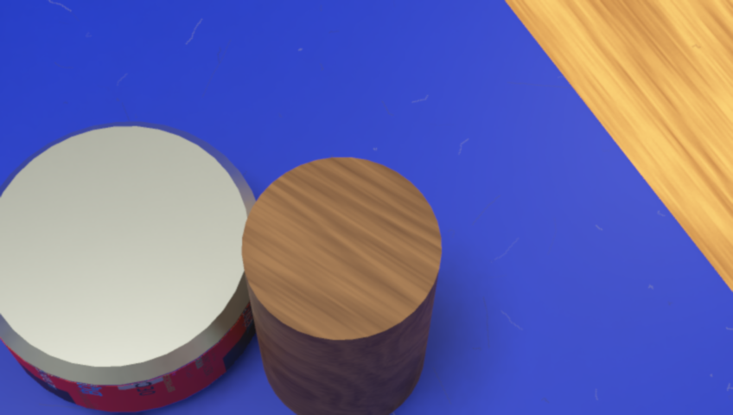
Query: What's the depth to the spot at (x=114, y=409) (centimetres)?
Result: About 36.7 centimeters
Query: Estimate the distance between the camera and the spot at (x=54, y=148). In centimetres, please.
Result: About 37.5 centimeters
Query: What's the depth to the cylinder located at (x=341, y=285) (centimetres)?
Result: About 31.0 centimeters
